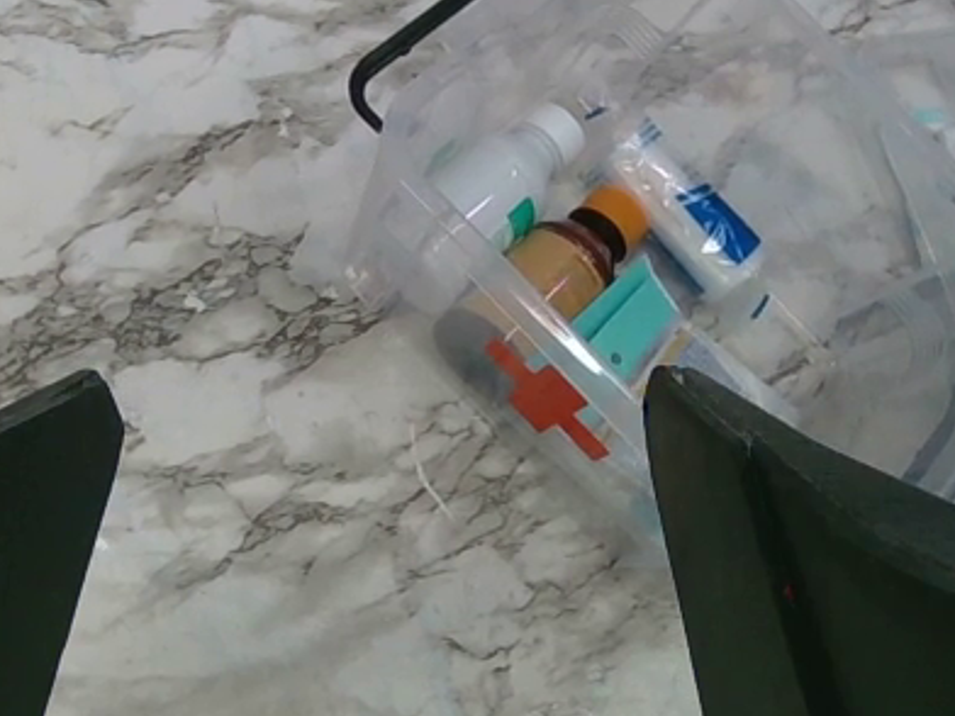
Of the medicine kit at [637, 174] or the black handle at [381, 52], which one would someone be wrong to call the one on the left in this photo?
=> the medicine kit
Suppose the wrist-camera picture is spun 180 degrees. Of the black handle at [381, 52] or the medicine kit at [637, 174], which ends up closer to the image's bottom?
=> the black handle
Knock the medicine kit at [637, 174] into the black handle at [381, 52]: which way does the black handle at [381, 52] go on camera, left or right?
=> left
